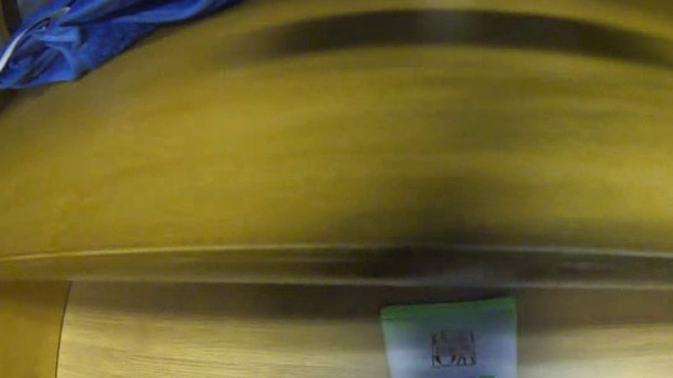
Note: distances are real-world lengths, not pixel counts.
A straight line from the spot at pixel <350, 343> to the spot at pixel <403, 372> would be 1 in long.
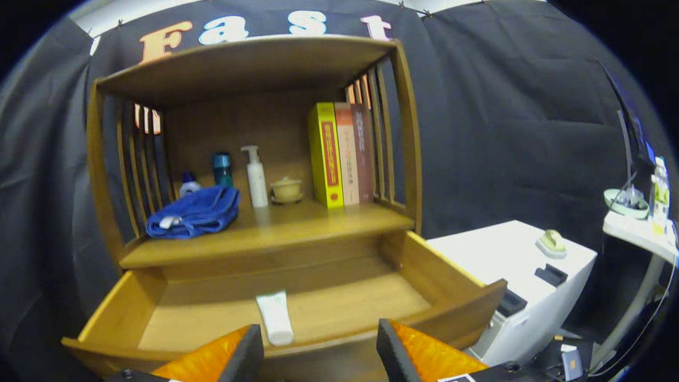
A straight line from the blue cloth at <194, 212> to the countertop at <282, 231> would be 8 in long.
